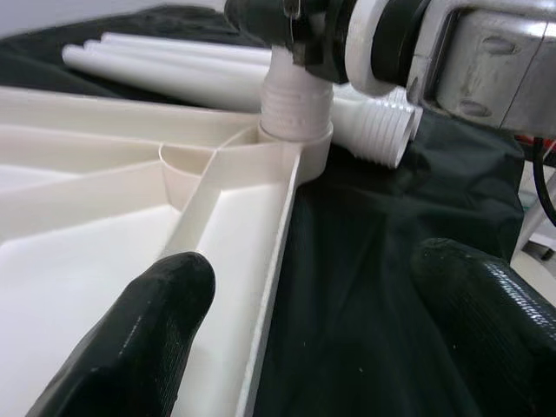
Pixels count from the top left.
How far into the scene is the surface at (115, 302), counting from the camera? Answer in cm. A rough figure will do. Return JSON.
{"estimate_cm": 7}
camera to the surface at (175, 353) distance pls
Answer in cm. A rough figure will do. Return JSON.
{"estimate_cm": 7}
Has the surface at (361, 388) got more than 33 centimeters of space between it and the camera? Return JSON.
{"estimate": false}
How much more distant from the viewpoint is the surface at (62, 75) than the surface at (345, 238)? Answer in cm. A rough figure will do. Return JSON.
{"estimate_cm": 15}
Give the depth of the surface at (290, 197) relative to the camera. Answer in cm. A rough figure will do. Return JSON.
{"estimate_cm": 19}
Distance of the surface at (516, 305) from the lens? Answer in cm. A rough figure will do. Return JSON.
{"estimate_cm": 6}
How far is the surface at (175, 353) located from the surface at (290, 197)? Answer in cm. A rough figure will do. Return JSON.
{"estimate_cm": 12}
